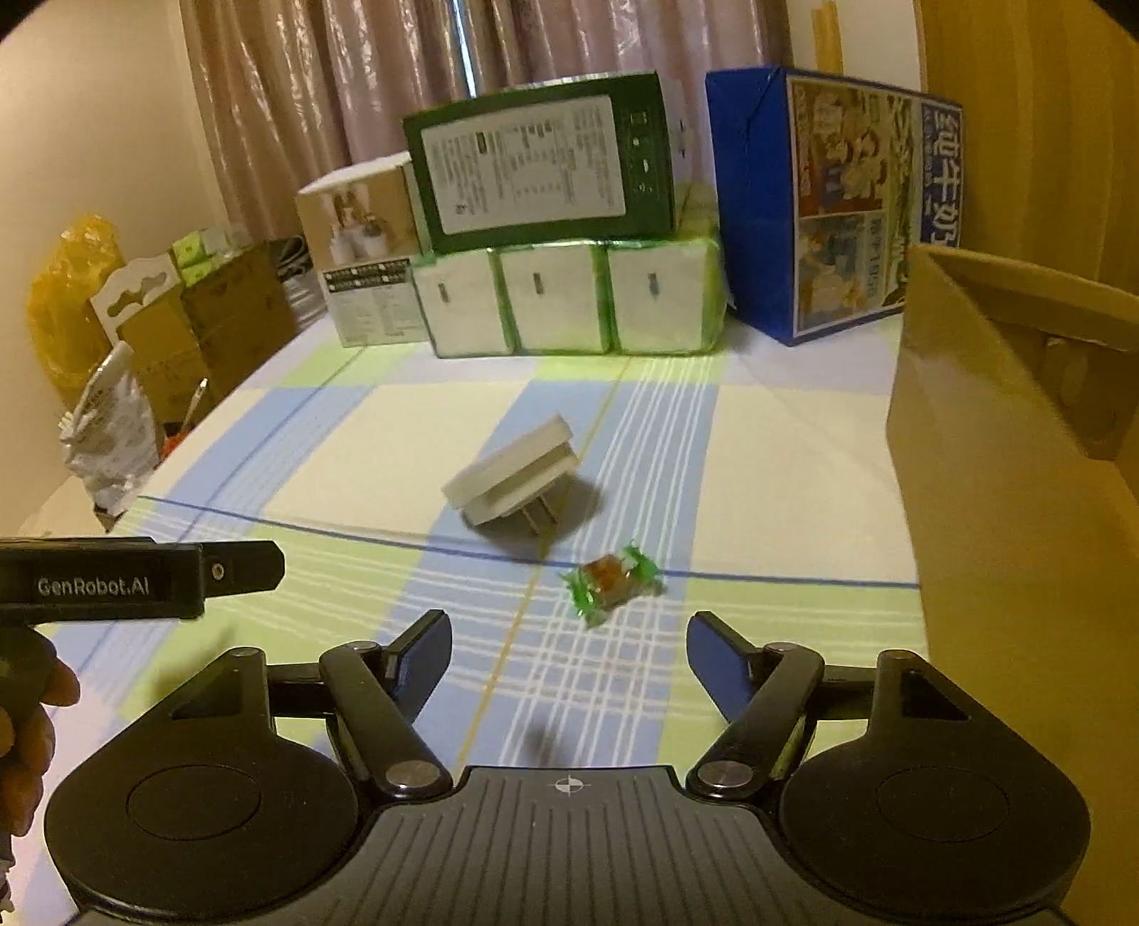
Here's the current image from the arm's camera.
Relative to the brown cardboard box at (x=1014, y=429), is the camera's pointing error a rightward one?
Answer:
No
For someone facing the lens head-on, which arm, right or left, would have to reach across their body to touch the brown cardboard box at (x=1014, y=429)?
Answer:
Right
